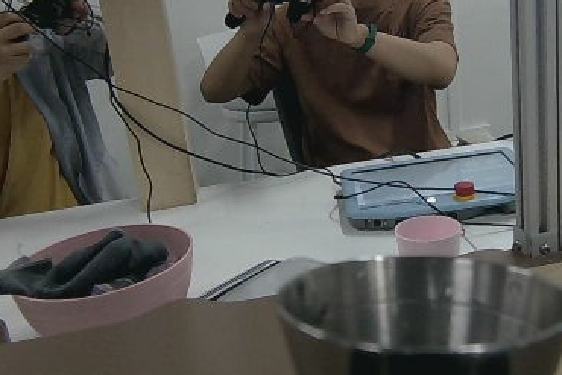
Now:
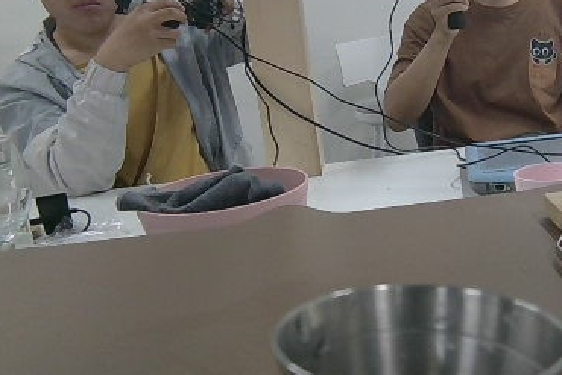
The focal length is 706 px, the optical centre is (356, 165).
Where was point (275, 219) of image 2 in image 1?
[168, 317]
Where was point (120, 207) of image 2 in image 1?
out of view
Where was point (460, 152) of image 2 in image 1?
[335, 173]
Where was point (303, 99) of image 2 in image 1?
[175, 129]
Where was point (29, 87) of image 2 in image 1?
out of view
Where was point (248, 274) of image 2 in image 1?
out of view
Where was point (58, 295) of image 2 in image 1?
out of view
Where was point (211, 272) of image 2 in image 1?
out of view
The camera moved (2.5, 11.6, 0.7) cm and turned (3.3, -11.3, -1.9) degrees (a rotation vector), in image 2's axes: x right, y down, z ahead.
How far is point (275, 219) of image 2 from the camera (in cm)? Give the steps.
Match in image 1: (168, 317)
Lens distortion: small
With the camera's turn undone = (168, 317) rotated by (-3.3, 11.3, 1.9) degrees = (304, 351)
Shift in y = 351 - 219 = 132 px
Pixels from centre = 351 - 165 = 186 px
Depth = (focal length × move down - pixels from centre × move ahead) / shift = (706 × 11.6 - 186 × 0.7) / 132 = (8189.6 - 130.2) / 132 = 8059.4 / 132 = 61.1 cm
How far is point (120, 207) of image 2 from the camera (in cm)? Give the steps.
Match in image 1: out of view, so can't triangulate
Depth ≈ 75.2 cm
